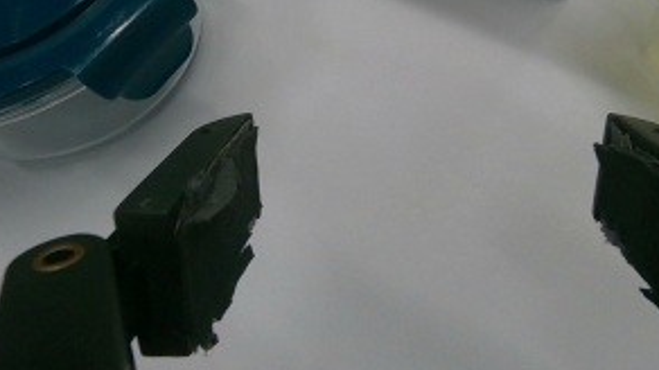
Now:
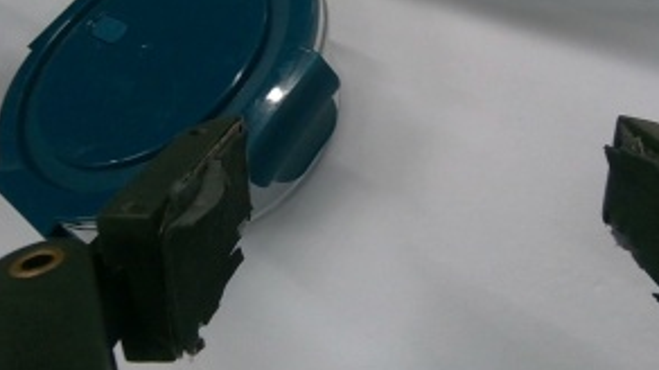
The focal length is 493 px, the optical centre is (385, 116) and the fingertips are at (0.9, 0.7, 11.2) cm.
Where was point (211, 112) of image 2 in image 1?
[57, 23]
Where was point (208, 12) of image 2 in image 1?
out of view
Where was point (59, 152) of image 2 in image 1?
out of view
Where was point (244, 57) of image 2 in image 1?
out of view
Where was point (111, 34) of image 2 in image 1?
out of view
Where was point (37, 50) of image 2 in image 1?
out of view
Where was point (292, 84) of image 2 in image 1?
[146, 4]
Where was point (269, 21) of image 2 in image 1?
out of view
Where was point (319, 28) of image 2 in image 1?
out of view
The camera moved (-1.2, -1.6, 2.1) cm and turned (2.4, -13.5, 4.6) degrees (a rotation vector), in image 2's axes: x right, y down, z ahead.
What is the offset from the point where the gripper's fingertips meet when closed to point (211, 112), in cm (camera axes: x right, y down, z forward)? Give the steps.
Match in image 1: (57, 23)
Lens distortion: small
Corrected for the turn = (57, 23) rotated by (-2.4, 13.5, -4.6) degrees = (201, 73)
Parallax in y = 73 - 112 = -39 px
Pixels from centre = 73 - 116 = -43 px
Depth = (focal length × move down - pixels from centre × move ahead) / parallax = (493 × (-1.6) - (-43) × 2.1) / (-39) = (-788.8 - (-90.3)) / (-39) = -698.5 / (-39) = 17.9 cm
Right of the camera = (x - centre x) × depth / focal length = (211 - 385) × 17.9 / 493 = -6.3 cm
Down from the camera = (y - centre y) × depth / focal length = (112 - 116) × 17.9 / 493 = -0.1 cm
Offset = (right, down, depth) - fingertips = (-6.3, -0.1, 17.9) - (0.9, 0.7, 11.2) = (-7.2, -0.8, 6.7) cm
Between the fingers? no
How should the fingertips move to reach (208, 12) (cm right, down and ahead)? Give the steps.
Match in image 1: out of view, so can't triangulate
Depth ≈ 19.9 cm
Right of the camera = (x - centre x) × depth / focal length = (208 - 385) × 19.9 / 493 = -7.1 cm
Down from the camera = (y - centre y) × depth / focal length = (12 - 116) × 19.9 / 493 = -4.2 cm
Offset = (right, down, depth) - fingertips = (-7.1, -4.2, 19.9) - (0.9, 0.7, 11.2) = (-8.0, -4.9, 8.7) cm
Between the fingers? no
